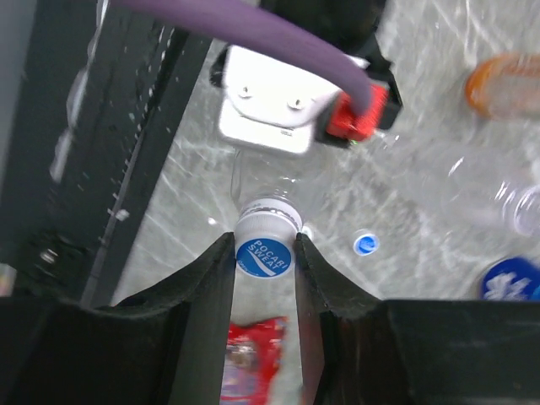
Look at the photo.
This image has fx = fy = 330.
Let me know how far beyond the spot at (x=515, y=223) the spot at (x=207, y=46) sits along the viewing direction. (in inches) 5.0
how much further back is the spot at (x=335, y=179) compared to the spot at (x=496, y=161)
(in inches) 6.3
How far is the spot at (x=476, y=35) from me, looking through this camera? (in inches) 13.9
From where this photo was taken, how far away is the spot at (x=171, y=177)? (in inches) 14.6
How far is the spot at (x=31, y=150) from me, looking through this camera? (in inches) 13.5
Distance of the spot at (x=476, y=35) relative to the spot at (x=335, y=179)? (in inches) 8.4
